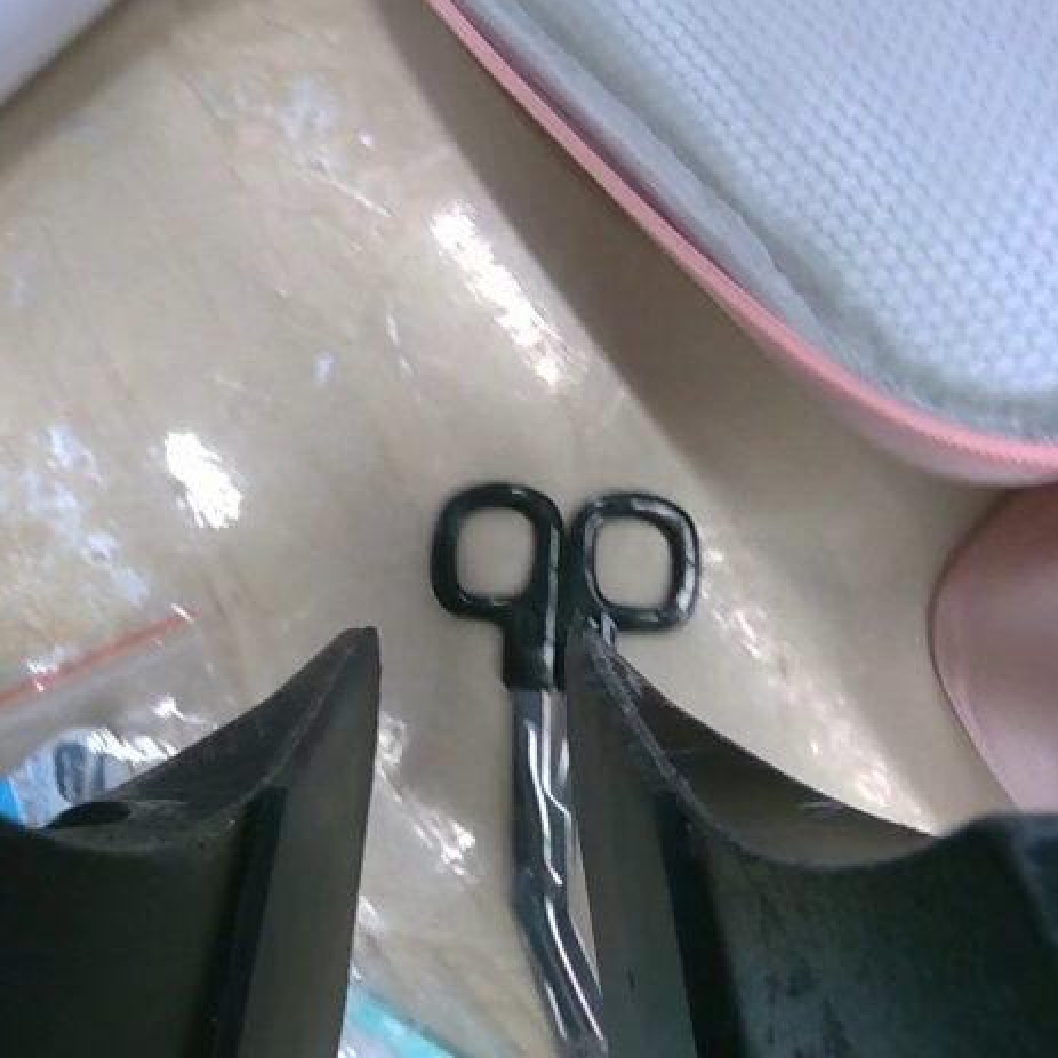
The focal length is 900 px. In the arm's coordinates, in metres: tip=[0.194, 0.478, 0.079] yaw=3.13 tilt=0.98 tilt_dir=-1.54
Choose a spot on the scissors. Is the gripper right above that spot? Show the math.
Scissors: at (560, 599)
Where the gripper would land: (487, 626)
Error right in the picture ≈ 0.017 m
Error up in the picture ≈ 0.006 m
Picture right, in the arm's axes = (cos(yaw), sin(yaw)) = (cos(3.13), sin(3.13)) = (-1.000, 0.012)
Picture up, in the arm's axes = (-sin(yaw), cos(yaw)) = (-0.012, -1.000)
Move = error right × picture right + error up × picture up = 0.017 × (-1.000, 0.012) + 0.006 × (-0.012, -1.000) = (-0.017, -0.006) m
Target = tip + move = (0.194, 0.478) + (-0.017, -0.006) = (0.177, 0.472) m
Length of the move = √((-0.017)² + (-0.006)²) = 0.018 m
Lined up (within 0.02 m)? 0.018 < 0.02, so yes
